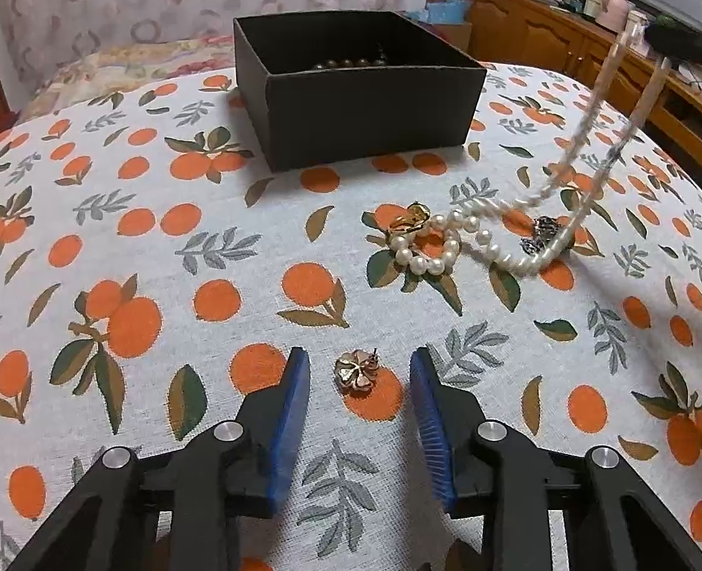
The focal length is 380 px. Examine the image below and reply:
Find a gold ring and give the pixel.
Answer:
[412,218]

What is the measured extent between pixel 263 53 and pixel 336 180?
0.136m

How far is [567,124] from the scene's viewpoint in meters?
0.285

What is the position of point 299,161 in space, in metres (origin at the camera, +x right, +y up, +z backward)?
(-0.028, 0.066, -0.195)

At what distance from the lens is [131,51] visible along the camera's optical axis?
0.963 meters

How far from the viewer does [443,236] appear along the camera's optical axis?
0.176 m

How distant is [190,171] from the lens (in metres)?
0.193

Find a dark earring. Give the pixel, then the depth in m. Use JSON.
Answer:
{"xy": [542, 233], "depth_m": 0.188}

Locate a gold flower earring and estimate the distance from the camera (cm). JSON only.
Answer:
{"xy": [357, 370], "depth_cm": 13.4}

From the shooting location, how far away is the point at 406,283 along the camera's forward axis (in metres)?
0.160

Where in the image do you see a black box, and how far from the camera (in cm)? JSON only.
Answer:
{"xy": [356, 90], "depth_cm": 17.1}

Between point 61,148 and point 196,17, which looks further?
point 196,17

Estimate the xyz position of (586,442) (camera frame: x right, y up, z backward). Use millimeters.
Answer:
(92, -63, -121)

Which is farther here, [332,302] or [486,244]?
[486,244]

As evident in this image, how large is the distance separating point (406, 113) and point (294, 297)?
120 millimetres

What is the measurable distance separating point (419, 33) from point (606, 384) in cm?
25.3

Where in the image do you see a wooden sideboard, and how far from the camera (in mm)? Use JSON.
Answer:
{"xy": [579, 46], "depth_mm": 1076}

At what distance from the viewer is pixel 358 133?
0.637 feet

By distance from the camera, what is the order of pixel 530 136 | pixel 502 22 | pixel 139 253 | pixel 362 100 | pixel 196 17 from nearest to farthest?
pixel 139 253 < pixel 362 100 < pixel 530 136 < pixel 502 22 < pixel 196 17

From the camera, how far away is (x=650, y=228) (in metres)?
0.207

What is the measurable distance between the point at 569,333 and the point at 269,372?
12.9 cm

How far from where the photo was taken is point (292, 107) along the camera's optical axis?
0.166 meters
